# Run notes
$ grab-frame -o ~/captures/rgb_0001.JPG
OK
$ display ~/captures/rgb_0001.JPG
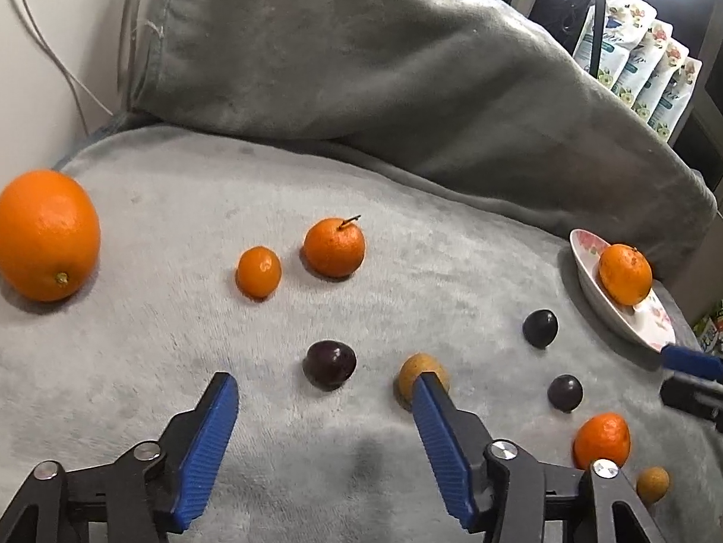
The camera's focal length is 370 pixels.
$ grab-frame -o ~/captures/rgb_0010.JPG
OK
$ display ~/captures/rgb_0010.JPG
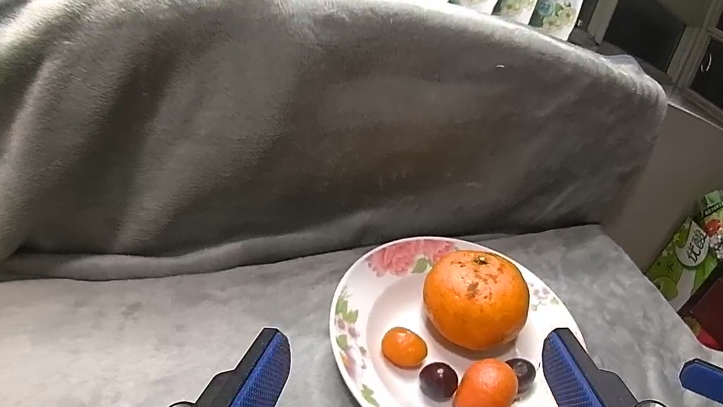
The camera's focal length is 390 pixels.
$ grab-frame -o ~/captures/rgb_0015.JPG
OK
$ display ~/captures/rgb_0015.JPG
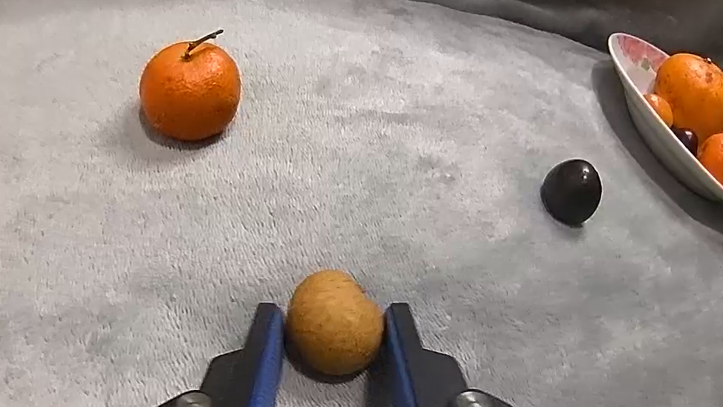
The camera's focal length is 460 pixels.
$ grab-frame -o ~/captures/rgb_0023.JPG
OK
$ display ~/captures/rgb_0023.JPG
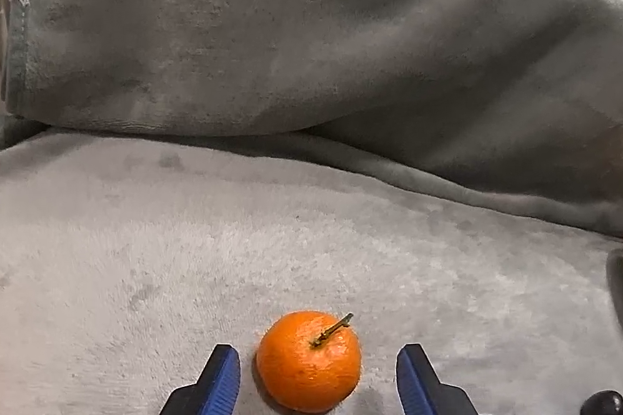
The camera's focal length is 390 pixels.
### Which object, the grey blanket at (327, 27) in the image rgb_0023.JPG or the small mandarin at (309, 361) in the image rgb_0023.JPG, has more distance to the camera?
Between the grey blanket at (327, 27) in the image rgb_0023.JPG and the small mandarin at (309, 361) in the image rgb_0023.JPG, the greater distance from the camera belongs to the grey blanket.

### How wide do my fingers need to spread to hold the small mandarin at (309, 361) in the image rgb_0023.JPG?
To fit around the small mandarin at (309, 361) in the image rgb_0023.JPG, the fingers should spread 1.5 in.

